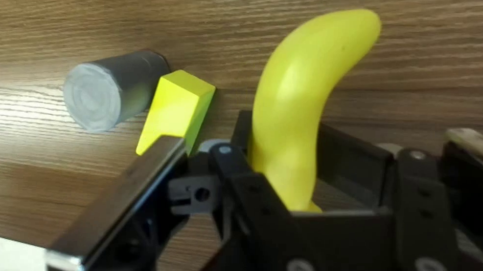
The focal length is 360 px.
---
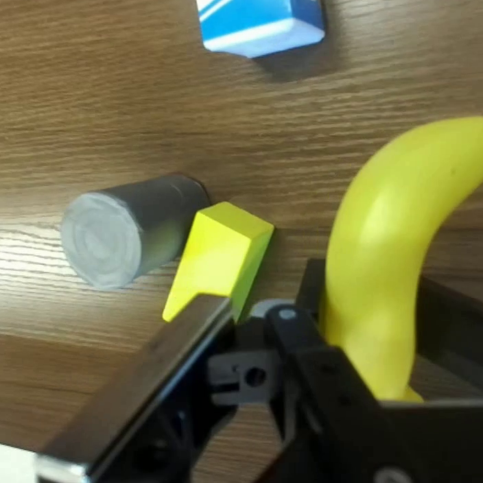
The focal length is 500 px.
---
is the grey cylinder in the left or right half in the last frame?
Left
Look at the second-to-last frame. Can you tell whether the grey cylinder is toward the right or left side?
Left
